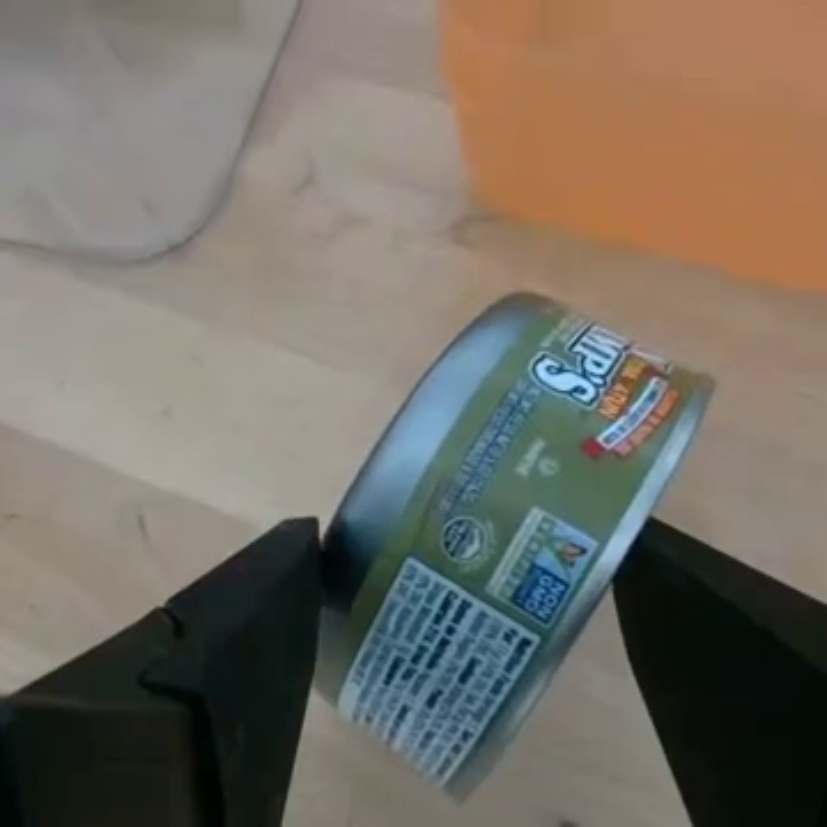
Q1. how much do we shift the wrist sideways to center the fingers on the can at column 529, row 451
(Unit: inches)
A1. right by 0.3 in

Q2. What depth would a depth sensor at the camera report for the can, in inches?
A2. approximately 3.9 in

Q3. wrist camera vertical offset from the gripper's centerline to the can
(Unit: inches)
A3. up by 0.7 in

